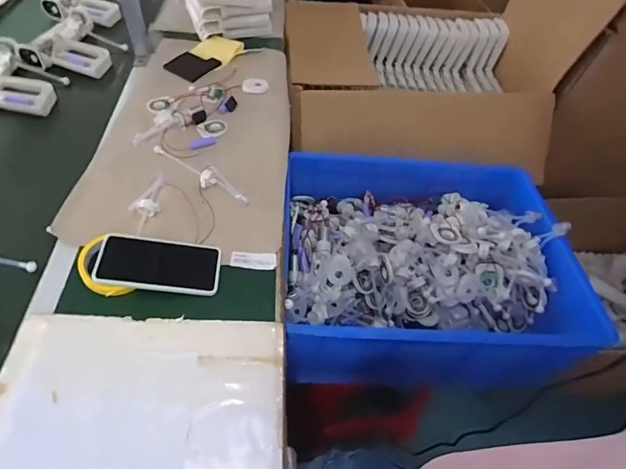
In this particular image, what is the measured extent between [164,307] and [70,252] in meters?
0.18

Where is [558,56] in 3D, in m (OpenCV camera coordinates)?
(0.611, -0.447, 1.014)

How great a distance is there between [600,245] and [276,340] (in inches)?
52.12

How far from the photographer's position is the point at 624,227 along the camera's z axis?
1.21 meters

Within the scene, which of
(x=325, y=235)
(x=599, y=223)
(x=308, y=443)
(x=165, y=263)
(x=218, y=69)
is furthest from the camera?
(x=599, y=223)

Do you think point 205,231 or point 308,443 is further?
point 308,443

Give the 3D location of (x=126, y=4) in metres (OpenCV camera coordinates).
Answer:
(-0.406, -0.499, 0.814)

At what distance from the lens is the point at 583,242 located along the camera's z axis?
1.40m

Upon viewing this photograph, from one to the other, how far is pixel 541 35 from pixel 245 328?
1094mm

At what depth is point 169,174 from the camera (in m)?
0.67

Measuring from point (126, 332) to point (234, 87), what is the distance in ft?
1.93

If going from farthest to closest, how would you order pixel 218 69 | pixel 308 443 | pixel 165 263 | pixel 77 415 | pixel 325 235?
pixel 308 443, pixel 218 69, pixel 325 235, pixel 165 263, pixel 77 415

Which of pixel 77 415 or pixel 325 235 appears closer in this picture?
pixel 77 415

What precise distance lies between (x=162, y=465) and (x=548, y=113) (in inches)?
41.46

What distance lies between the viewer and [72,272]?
521 millimetres

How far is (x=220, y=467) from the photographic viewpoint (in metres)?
0.42

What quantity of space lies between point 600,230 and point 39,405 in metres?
1.56

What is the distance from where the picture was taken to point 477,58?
1274 millimetres

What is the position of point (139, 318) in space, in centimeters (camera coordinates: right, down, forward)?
(-23.4, 11.3, 49.9)

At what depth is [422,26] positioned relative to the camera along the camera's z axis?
124.4 cm

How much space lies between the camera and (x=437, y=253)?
0.72m

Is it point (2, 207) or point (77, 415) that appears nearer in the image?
point (77, 415)

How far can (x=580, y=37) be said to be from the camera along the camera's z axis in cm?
93.8
